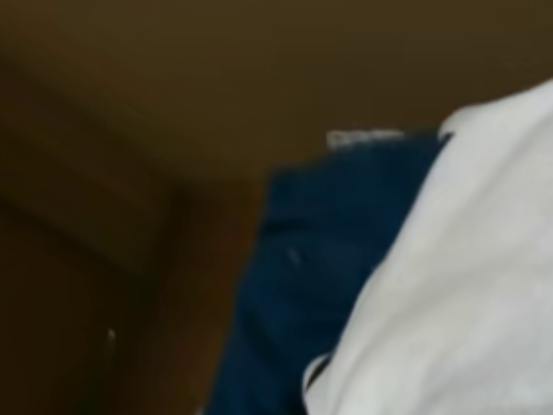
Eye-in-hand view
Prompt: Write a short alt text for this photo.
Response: A blurry, dim view of white fabric beside dark blue fabric against a brown background.

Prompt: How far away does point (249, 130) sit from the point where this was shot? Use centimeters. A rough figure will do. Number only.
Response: 59

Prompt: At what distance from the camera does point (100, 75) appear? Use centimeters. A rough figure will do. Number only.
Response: 59

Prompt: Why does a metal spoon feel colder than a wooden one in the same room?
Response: Metal conducts heat away from your hand faster than wood does.

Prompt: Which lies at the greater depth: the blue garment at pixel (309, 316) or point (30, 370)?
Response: point (30, 370)

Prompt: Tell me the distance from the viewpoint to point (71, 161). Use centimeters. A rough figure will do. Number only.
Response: 68

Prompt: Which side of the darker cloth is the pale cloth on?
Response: On its right side

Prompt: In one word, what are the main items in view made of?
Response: Fabric

